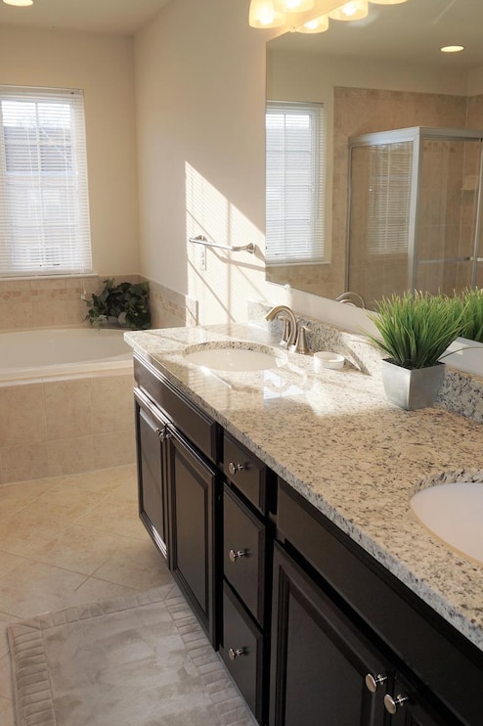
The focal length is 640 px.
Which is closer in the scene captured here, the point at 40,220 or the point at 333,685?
the point at 333,685

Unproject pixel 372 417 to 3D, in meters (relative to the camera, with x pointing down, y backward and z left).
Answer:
(0.14, -1.62, -0.33)

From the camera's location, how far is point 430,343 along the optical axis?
5.36 feet

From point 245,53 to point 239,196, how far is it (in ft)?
1.93

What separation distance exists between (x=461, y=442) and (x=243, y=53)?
1.98 meters

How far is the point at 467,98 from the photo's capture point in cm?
157

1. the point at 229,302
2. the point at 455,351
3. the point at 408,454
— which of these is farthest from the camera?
the point at 229,302

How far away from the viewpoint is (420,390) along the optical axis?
5.43 feet

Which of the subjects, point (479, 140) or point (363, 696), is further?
point (479, 140)

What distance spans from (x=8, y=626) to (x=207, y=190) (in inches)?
83.1

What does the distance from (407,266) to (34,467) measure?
2308 mm

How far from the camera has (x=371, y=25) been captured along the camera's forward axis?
188 cm

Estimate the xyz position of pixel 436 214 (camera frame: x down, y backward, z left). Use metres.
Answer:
(-0.39, -1.68, -0.51)

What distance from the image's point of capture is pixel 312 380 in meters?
1.96

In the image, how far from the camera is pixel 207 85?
3.07 meters

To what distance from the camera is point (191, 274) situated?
3.60 metres

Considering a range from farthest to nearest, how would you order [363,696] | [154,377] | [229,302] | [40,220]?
[40,220] → [229,302] → [154,377] → [363,696]

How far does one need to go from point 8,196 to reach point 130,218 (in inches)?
32.8

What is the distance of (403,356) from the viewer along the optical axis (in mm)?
1662

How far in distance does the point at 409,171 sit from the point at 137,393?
1.32 metres

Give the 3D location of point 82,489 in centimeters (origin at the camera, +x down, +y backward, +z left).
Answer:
(64, -324, 80)

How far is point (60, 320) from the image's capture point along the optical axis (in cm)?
451

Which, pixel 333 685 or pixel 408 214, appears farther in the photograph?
pixel 408 214
